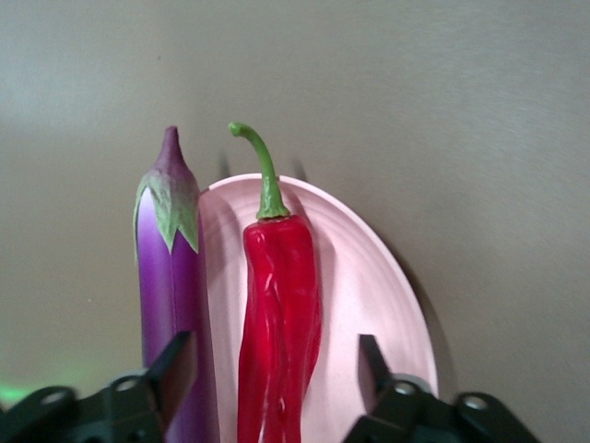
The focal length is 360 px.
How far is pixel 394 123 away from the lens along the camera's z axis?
181 millimetres

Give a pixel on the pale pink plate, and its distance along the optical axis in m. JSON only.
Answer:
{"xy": [369, 295], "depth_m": 0.177}

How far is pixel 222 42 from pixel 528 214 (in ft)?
0.70

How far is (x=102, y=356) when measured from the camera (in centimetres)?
32.5

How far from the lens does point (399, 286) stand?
158mm

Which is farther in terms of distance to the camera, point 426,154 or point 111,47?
point 111,47

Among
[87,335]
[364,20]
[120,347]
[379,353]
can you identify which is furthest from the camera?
[87,335]

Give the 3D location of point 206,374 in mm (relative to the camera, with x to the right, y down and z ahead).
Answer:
(-49, 80, 193)

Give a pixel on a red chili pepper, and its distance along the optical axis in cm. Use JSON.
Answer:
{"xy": [279, 314], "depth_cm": 16.6}

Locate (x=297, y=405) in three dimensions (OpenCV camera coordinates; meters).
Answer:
(0.000, 0.088, 0.173)

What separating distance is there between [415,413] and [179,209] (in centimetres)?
14.3

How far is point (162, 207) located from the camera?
0.18m

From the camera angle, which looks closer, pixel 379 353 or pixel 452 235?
pixel 379 353

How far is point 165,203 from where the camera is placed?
18.4cm

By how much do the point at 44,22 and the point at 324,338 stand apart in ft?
1.44

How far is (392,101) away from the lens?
0.594 ft

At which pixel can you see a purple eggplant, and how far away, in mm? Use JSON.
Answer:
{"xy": [171, 277], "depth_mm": 185}

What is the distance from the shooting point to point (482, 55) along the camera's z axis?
0.522ft

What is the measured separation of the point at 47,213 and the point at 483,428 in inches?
17.13

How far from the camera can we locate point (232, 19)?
0.24 m
